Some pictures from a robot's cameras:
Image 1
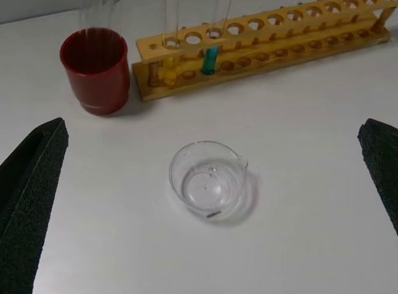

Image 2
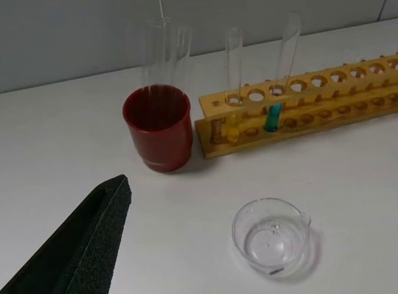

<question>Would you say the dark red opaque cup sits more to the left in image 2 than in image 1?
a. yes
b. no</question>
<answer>b</answer>
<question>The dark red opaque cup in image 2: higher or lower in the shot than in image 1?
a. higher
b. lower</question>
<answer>b</answer>
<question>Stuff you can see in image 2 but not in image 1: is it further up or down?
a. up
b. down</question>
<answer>a</answer>
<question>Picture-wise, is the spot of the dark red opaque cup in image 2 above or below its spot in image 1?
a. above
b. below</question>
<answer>b</answer>
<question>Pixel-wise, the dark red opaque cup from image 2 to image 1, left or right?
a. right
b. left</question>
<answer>b</answer>
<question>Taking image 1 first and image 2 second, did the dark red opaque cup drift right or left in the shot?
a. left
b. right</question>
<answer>b</answer>
